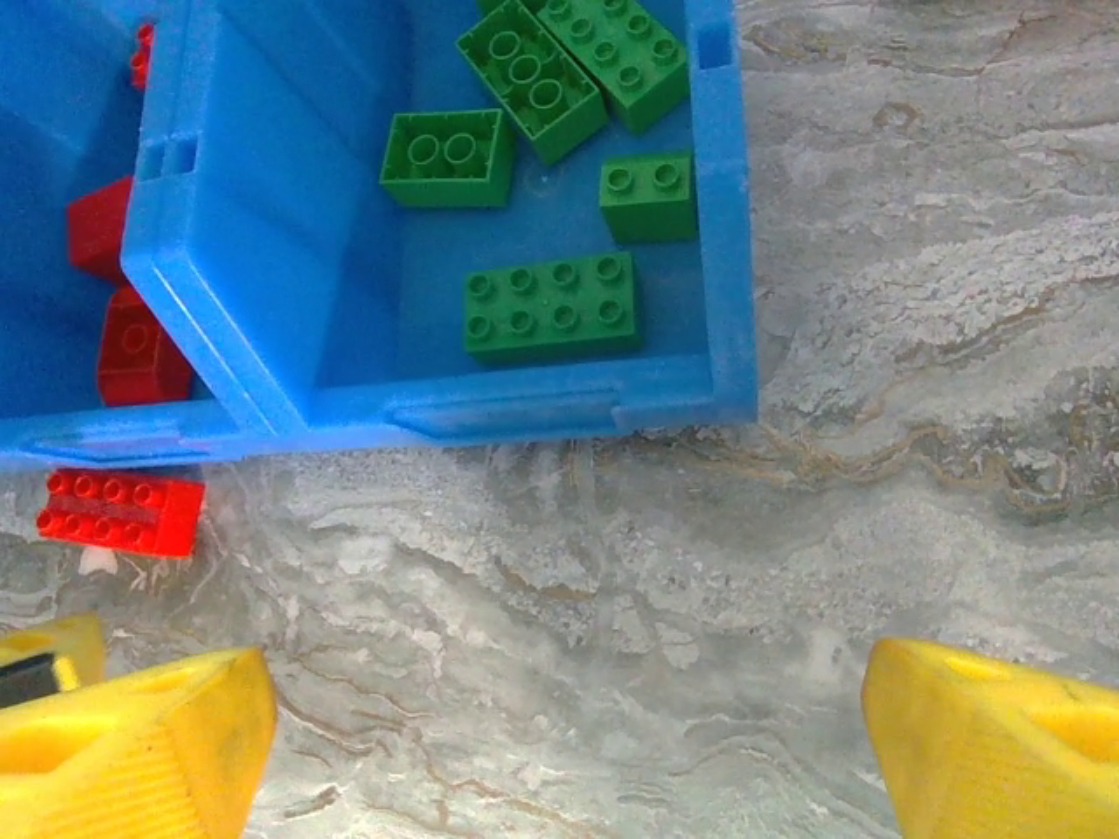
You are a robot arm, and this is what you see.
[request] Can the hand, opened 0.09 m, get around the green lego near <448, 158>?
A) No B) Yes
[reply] B
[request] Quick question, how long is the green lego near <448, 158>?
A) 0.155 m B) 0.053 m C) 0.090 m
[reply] B
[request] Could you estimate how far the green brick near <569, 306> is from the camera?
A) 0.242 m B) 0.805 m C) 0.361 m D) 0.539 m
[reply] A
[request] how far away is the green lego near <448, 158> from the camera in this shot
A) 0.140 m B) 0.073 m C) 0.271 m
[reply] C
